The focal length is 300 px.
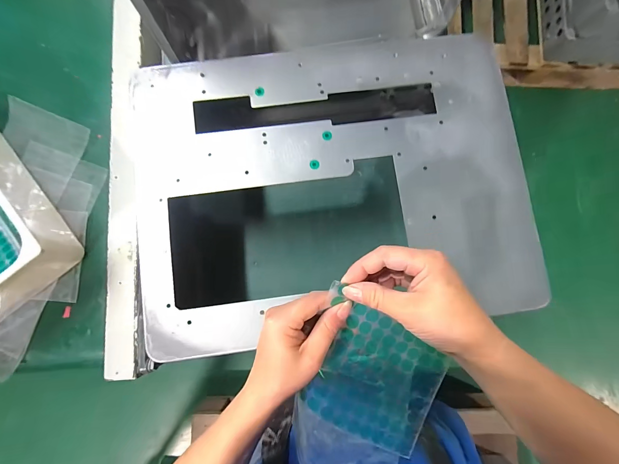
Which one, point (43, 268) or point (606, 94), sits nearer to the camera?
point (43, 268)

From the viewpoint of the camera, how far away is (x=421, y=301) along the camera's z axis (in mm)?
216

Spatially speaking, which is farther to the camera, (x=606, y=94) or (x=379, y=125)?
(x=606, y=94)

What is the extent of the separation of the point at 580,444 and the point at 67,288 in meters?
0.61

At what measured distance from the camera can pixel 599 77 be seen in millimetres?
1225

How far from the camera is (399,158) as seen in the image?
36.1 cm

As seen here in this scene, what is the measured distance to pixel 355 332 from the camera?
0.26 metres

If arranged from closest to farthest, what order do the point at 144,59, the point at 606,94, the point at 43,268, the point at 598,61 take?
the point at 43,268 < the point at 144,59 < the point at 598,61 < the point at 606,94

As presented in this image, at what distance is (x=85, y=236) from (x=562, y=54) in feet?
5.39

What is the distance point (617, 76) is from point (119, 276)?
188.0 cm

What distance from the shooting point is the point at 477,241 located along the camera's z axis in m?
0.35

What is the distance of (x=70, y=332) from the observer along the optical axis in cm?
45.0

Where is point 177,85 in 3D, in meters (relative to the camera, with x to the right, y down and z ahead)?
(-0.160, -0.177, 0.367)

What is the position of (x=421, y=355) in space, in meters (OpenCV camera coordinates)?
(0.103, 0.114, 0.275)

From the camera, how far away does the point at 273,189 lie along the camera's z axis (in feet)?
1.55

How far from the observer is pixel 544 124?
4.922 ft

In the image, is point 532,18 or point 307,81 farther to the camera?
point 532,18

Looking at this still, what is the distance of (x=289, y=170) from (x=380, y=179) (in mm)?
189

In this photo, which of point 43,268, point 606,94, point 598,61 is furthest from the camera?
point 606,94

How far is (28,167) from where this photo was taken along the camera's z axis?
0.48m

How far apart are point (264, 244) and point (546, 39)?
142.6 cm

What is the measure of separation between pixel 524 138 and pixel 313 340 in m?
1.84

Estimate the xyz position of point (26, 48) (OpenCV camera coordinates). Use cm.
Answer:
(-47.6, -30.8, 51.2)
